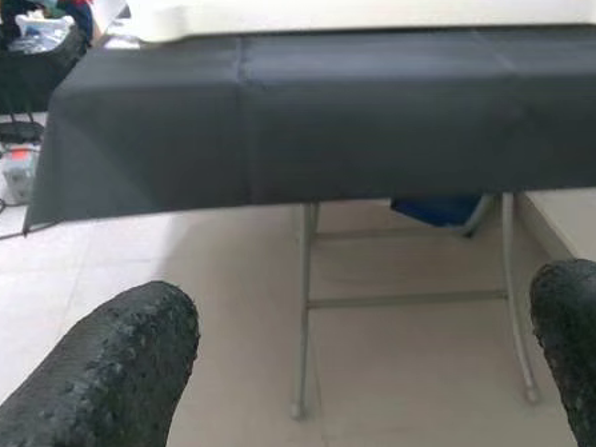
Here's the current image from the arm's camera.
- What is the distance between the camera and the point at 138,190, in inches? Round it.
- About 18 in.
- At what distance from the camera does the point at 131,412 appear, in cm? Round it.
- The camera is 7 cm from the point at 131,412.
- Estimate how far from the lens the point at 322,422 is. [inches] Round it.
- 38 in, roughly.
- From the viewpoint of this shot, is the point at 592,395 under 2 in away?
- No.
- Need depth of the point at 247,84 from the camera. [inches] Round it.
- Maybe 18 in.
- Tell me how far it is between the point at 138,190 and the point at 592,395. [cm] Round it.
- About 42 cm.
